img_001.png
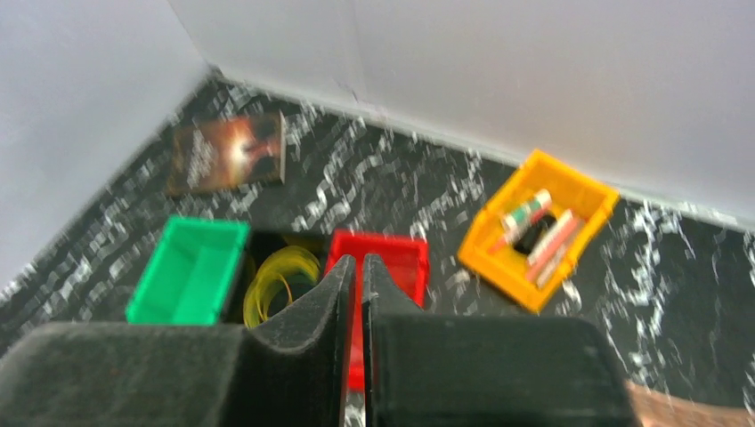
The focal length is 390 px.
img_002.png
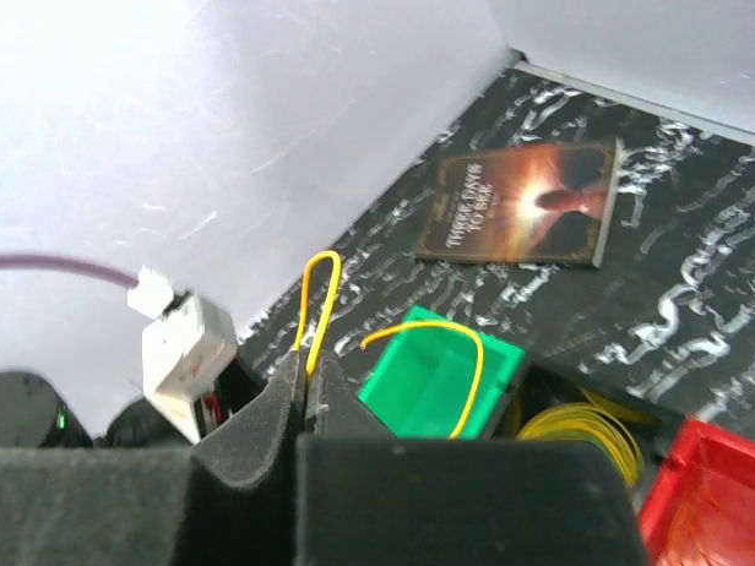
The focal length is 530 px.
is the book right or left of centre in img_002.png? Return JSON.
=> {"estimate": "right"}
